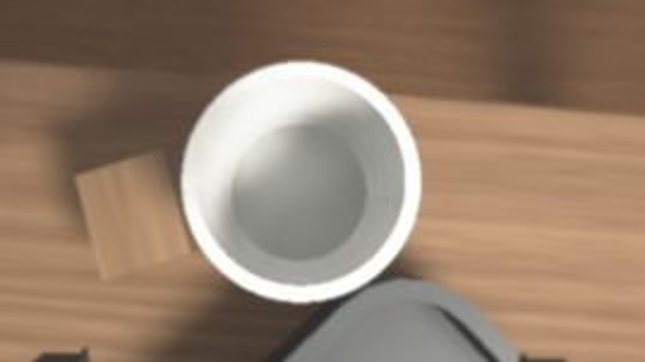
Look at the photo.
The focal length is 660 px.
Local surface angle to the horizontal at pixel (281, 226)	0°
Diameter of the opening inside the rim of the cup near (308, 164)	6 cm
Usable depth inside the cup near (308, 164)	7 cm
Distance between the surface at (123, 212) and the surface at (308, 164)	7 cm
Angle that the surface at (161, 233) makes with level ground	0°
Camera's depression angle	85°
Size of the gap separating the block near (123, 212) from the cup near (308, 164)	1 cm
